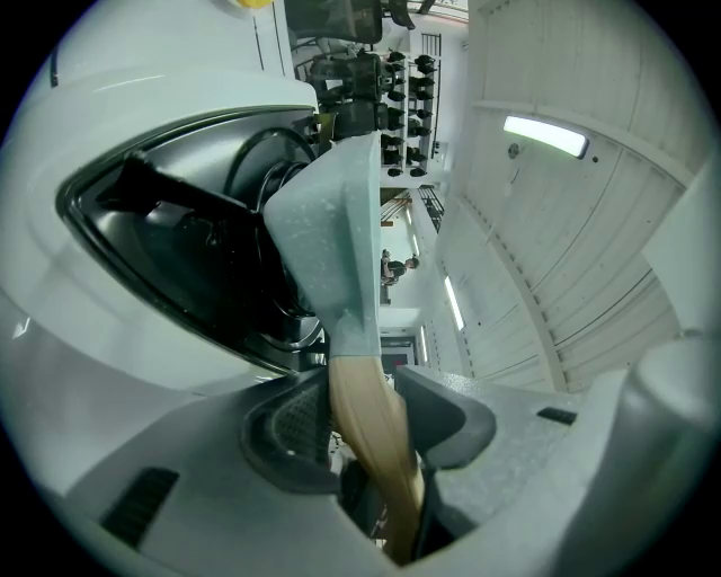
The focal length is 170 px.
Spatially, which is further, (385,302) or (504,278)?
(385,302)

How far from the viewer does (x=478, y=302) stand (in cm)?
295.0

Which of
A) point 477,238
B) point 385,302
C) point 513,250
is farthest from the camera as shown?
point 385,302

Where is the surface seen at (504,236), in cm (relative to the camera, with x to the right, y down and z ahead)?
(211.5, -74.7, 206.0)

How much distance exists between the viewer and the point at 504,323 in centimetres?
222.1

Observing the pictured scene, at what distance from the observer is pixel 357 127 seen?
1507 mm

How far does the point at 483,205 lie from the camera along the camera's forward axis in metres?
2.478

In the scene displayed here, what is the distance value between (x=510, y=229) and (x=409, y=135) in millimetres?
2016

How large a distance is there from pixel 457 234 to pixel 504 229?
1538 millimetres

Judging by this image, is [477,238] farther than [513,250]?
Yes

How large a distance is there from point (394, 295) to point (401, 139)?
3.741 meters

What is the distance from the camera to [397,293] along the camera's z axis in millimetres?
4819

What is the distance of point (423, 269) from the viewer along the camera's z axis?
4834 millimetres

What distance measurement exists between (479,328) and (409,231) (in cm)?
343.5

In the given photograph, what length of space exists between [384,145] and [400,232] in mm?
2989

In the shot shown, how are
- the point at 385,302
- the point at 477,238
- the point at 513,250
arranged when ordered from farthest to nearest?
the point at 385,302, the point at 477,238, the point at 513,250

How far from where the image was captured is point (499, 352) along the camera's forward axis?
91.19 inches

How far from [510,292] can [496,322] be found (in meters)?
0.659

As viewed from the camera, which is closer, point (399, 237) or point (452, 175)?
point (452, 175)

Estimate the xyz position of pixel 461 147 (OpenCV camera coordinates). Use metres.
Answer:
(1.885, -2.659, 2.437)

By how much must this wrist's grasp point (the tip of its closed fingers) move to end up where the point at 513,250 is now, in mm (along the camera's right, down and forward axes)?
(2115, -551, 1804)

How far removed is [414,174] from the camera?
8.089 ft

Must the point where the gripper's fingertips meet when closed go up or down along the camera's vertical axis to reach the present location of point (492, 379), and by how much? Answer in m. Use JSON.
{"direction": "down", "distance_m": 1.659}

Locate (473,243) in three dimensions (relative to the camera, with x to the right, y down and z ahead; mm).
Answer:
(2169, -822, 2934)

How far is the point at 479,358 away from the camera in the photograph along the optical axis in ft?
9.496

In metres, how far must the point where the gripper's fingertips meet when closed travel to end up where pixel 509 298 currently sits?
2.947
